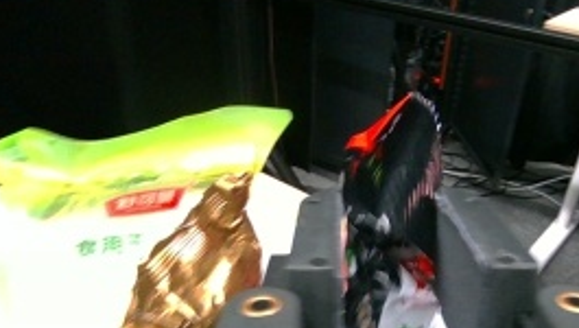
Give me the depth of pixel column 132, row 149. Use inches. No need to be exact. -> 9 inches
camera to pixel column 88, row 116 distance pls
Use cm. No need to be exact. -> 133 centimeters
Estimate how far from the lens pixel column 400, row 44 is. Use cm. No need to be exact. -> 164 centimeters
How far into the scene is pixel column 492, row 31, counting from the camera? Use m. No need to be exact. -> 0.96 meters
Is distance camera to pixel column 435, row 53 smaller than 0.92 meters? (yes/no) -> no
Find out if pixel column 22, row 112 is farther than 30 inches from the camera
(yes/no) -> yes
